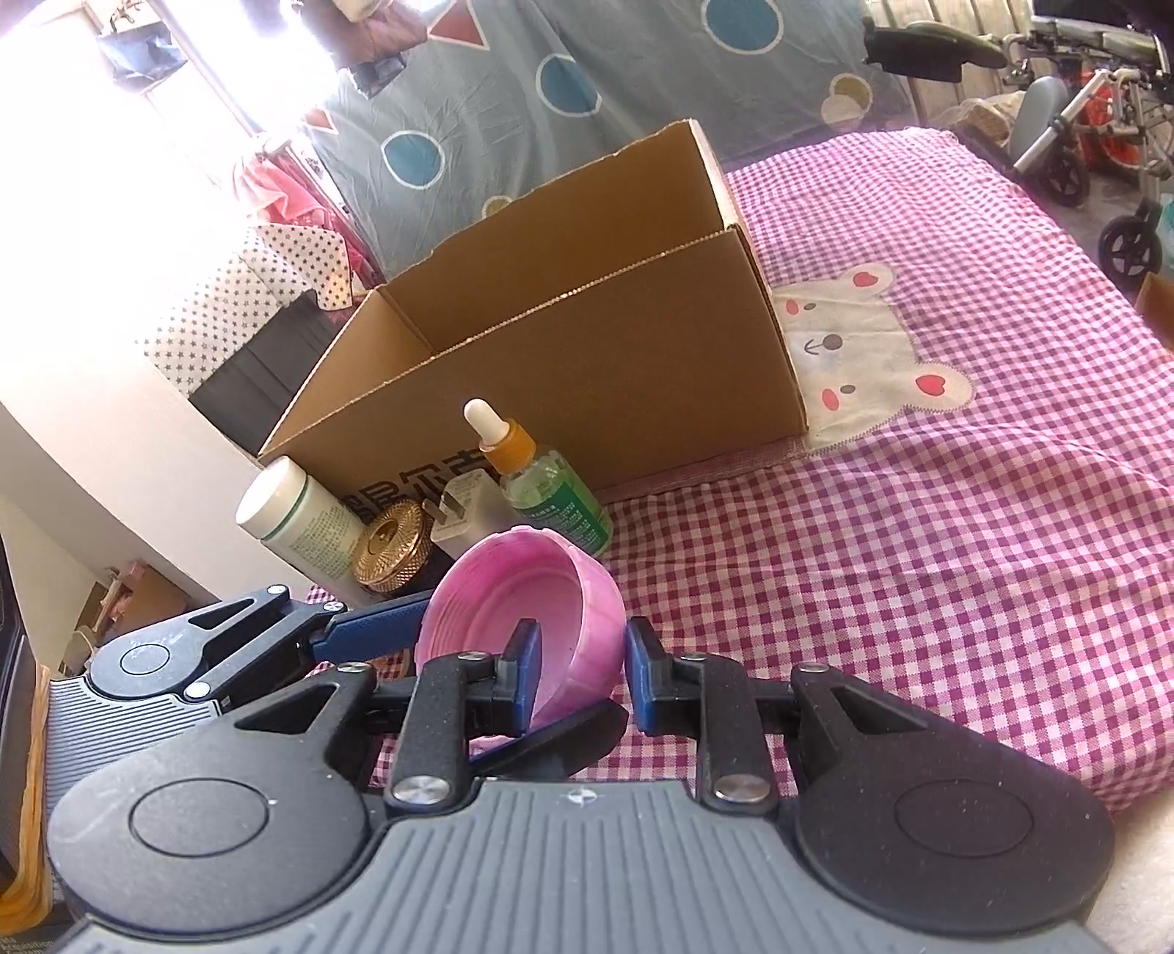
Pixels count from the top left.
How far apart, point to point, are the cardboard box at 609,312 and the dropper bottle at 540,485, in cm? The Euclidean distance from the cardboard box at 609,312 to the dropper bottle at 540,485 measures 7.5 centimetres.
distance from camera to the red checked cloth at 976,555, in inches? Measured from the camera, the red checked cloth at 976,555 is 6.3 inches away.
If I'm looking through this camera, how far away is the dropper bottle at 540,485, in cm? From the viewpoint of this photo, the dropper bottle at 540,485 is 22.7 centimetres away.
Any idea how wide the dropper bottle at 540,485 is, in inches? The real-world width of the dropper bottle at 540,485 is close to 1.2 inches.
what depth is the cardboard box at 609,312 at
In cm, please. The estimated depth of the cardboard box at 609,312 from the camera is 20.0 centimetres.
